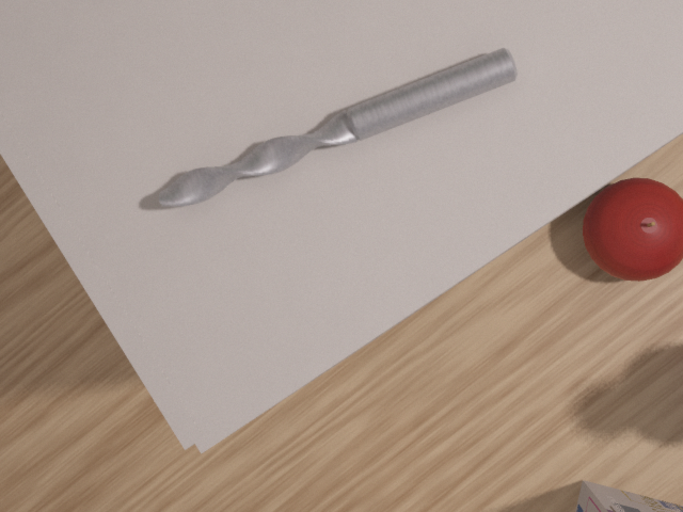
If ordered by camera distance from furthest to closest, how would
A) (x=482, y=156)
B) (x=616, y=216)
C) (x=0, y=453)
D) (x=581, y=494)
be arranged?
(x=0, y=453)
(x=581, y=494)
(x=616, y=216)
(x=482, y=156)

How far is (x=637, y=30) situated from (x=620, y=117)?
25 millimetres

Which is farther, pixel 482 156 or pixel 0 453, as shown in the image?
pixel 0 453

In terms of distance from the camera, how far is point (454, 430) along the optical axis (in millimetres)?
580

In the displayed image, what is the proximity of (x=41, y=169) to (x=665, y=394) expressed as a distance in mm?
470

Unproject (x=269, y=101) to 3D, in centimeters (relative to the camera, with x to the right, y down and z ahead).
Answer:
(-2.1, -4.5, 23.3)

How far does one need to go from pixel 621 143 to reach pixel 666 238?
0.316m

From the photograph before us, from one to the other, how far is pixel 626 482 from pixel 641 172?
22.0 centimetres

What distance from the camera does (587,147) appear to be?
0.728 feet

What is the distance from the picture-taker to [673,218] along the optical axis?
510 mm

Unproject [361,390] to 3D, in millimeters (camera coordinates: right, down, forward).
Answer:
(15, 99, 589)

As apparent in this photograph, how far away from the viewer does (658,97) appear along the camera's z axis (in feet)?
0.723

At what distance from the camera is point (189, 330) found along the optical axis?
0.763ft

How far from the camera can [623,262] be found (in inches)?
20.47

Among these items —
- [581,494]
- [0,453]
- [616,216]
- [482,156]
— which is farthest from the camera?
[0,453]

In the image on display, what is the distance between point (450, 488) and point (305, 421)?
11.5 centimetres

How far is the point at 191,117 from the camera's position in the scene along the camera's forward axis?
0.774 feet

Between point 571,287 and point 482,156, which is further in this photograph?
point 571,287

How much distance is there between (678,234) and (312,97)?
0.359 metres

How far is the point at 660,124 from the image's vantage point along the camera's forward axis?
220 mm

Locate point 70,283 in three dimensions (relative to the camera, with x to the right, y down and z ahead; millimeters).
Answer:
(-209, 21, 620)

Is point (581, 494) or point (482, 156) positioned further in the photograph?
point (581, 494)

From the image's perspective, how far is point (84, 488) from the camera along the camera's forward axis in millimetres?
610
